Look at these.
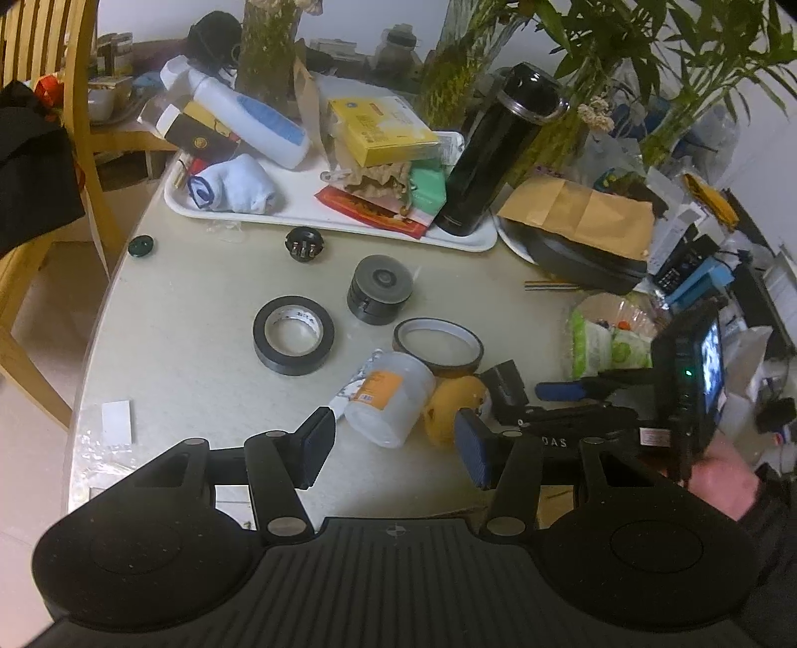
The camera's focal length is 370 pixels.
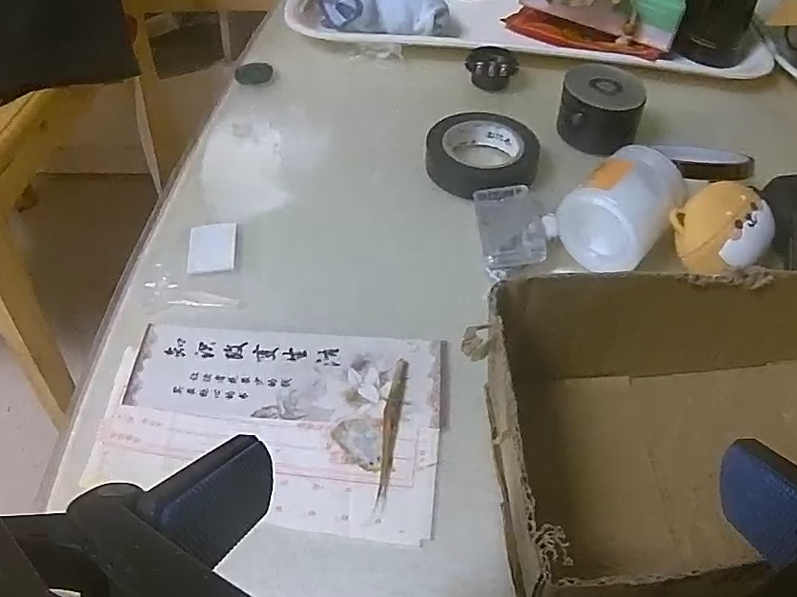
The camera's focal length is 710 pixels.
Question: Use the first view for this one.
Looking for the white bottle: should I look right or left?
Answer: Left

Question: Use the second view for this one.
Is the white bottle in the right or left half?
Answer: Right

